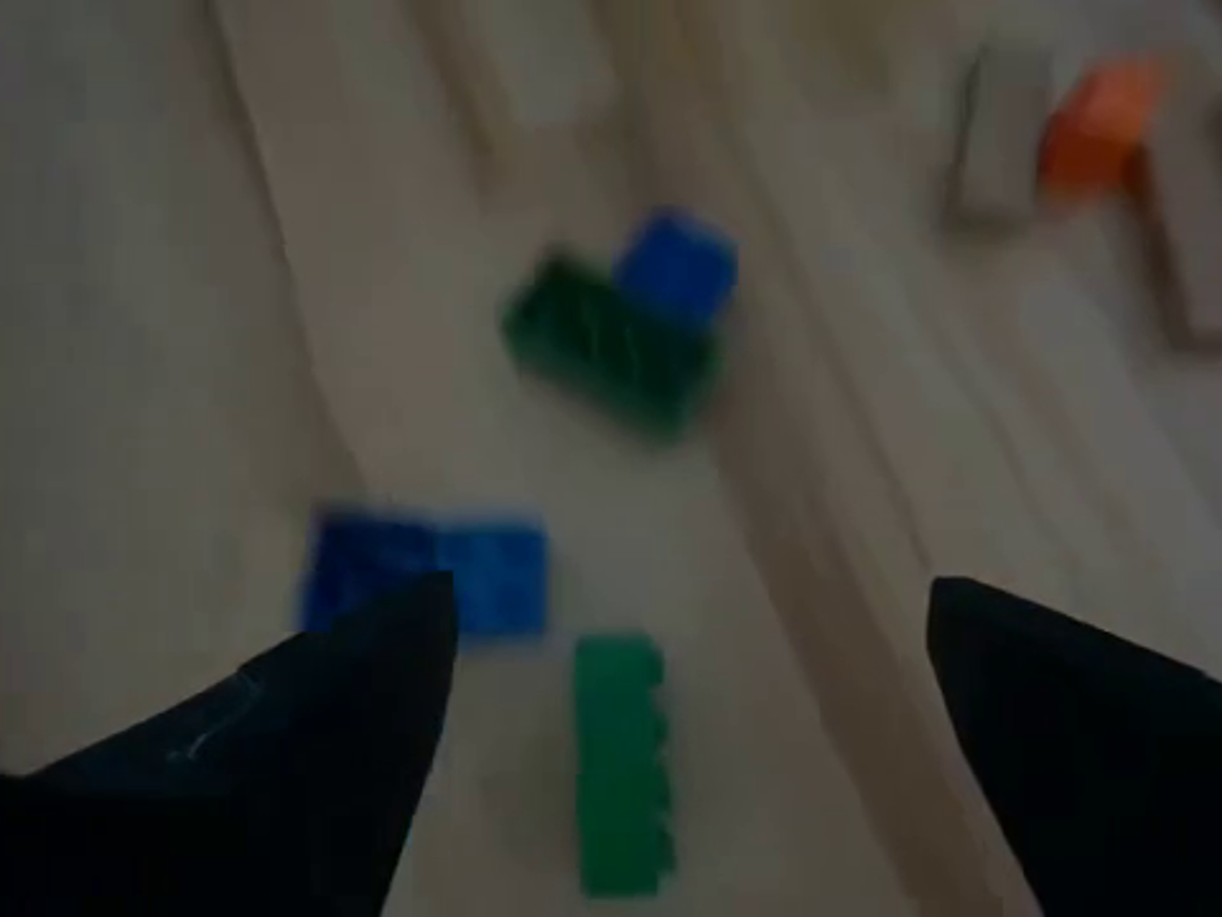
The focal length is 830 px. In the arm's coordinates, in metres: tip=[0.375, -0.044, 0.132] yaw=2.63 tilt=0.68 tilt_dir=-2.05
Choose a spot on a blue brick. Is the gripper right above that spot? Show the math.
Blue brick: pixel (675, 271)
Spot straight below the gripper: (674, 676)
Gap right in the picture ≈ 0.002 m
Gap up in the picture ≈ 0.124 m
Picture right, in the arm's axes = (cos(yaw), sin(yaw)) = (cos(2.63), sin(2.63)) = (-0.872, 0.490)
Picture up, in the arm's axes = (-sin(yaw), cos(yaw)) = (-0.490, -0.872)
Move = gap right × picture right + gap up × picture up = 0.002 × (-0.872, 0.490) + 0.124 × (-0.490, -0.872) = (-0.063, -0.107) m
Target = tip + move = (0.375, -0.044) + (-0.063, -0.107) = (0.312, -0.151) m
Length of the move = √((-0.063)² + (-0.107)²) = 0.124 m
Lined up (within 0.02 m)? 0.124 ≥ 0.02, so no
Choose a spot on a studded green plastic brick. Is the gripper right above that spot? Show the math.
Studded green plastic brick: pixel (630, 357)
Spot straight below the gripper: (674, 676)
Gap right in the picture ≈ -0.012 m
Gap up in the picture ≈ 0.093 m
Picture right, in the arm's axes = (cos(yaw), sin(yaw)) = (cos(2.63), sin(2.63)) = (-0.872, 0.490)
Picture up, in the arm's axes = (-sin(yaw), cos(yaw)) = (-0.490, -0.872)
Move = gap right × picture right + gap up × picture up = -0.012 × (-0.872, 0.490) + 0.093 × (-0.490, -0.872) = (-0.035, -0.087) m
Target = tip + move = (0.375, -0.044) + (-0.035, -0.087) = (0.340, -0.131) m
Length of the move = √((-0.035)² + (-0.087)²) = 0.094 m
Lined up (within 0.02 m)? 0.094 ≥ 0.02, so no
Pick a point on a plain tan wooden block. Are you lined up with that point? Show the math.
Plain tan wooden block: pixel (1009, 90)
Spot straight below the gripper: (674, 676)
Gap right in the picture ≈ 0.123 m
Gap up in the picture ≈ 0.202 m
Picture right, in the arm's axes = (cos(yaw), sin(yaw)) = (cos(2.63), sin(2.63)) = (-0.872, 0.490)
Picture up, in the arm's axes = (-sin(yaw), cos(yaw)) = (-0.490, -0.872)
Move = gap right × picture right + gap up × picture up = 0.123 × (-0.872, 0.490) + 0.202 × (-0.490, -0.872) = (-0.206, -0.116) m
Target = tip + move = (0.375, -0.044) + (-0.206, -0.116) = (0.169, -0.160) m
Length of the move = √((-0.206)² + (-0.116)²) = 0.236 m
Lined up (within 0.02 m)? 0.236 ≥ 0.02, so no
